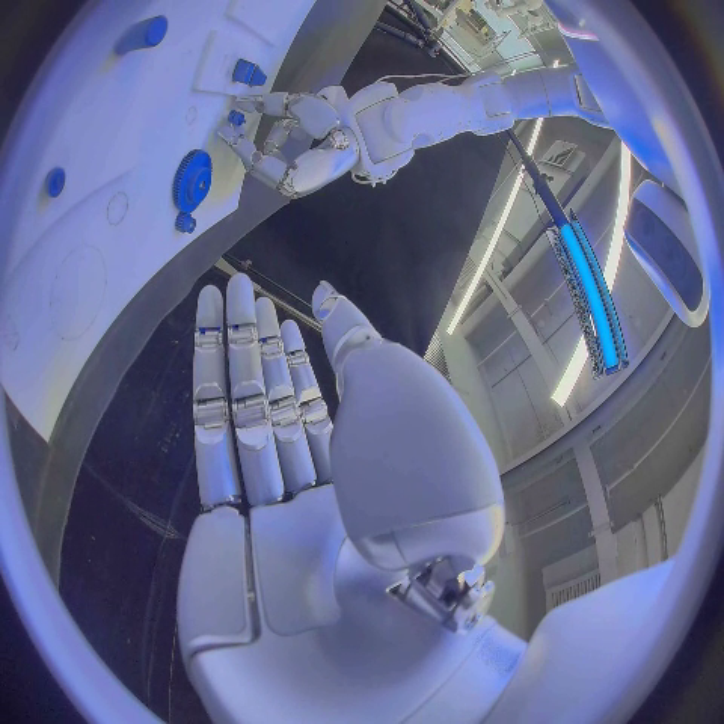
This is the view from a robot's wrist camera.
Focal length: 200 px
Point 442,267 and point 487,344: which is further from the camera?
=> point 487,344
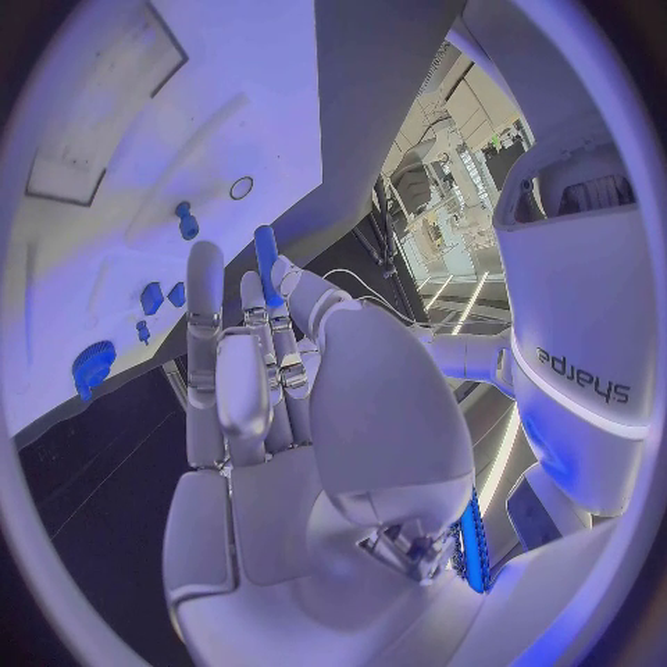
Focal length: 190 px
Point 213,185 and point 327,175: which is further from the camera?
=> point 327,175
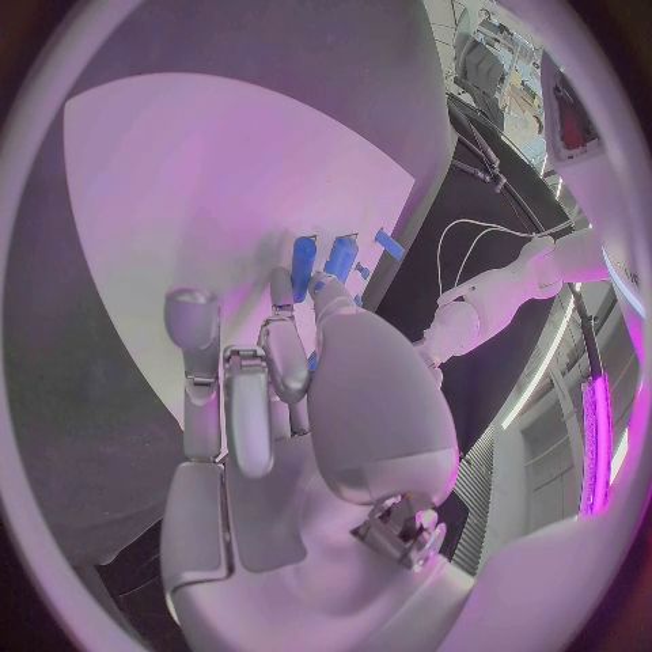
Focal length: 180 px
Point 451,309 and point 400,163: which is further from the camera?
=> point 451,309
